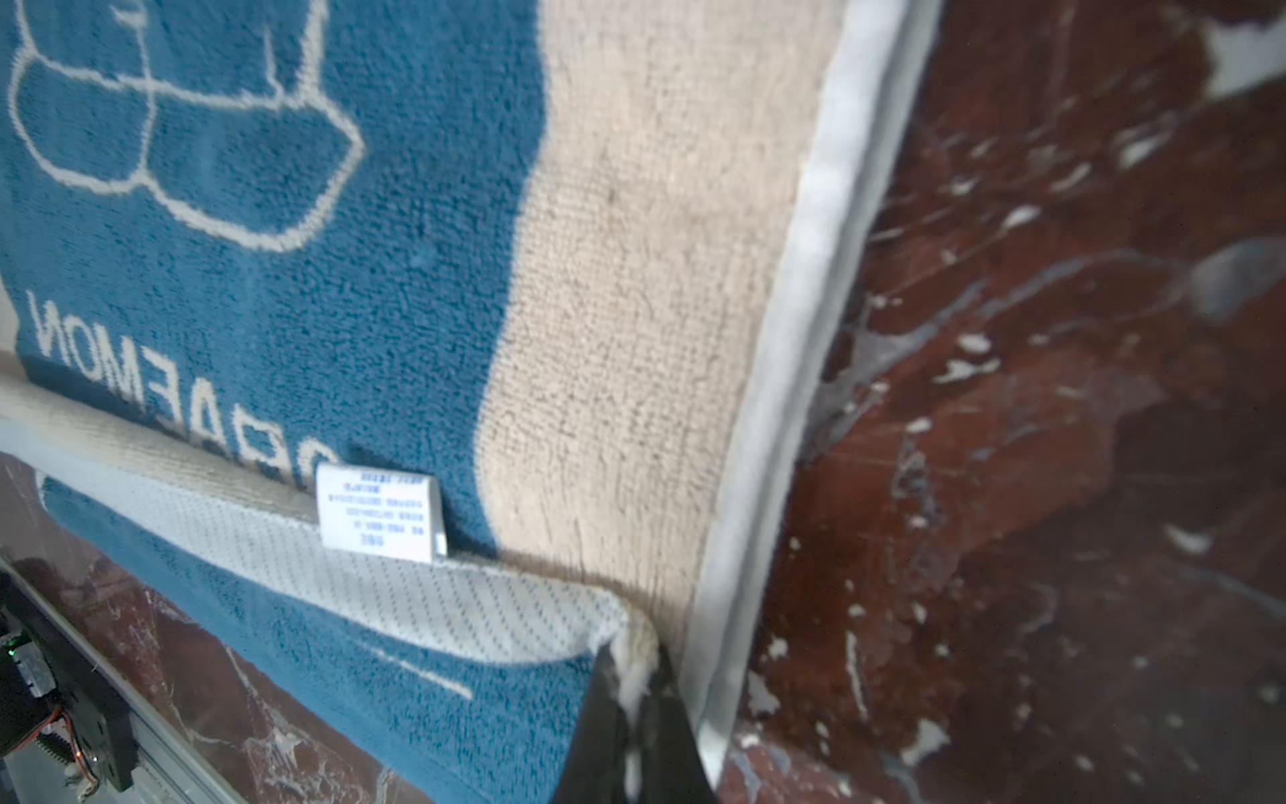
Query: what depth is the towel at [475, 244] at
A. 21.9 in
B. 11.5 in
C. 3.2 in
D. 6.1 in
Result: C.
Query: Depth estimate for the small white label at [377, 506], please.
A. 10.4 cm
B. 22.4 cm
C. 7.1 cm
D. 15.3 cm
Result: A.
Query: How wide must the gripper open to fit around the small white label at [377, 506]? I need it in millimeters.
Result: 20 mm.
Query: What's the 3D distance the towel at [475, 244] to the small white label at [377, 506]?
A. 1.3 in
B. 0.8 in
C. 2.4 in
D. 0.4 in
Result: C.
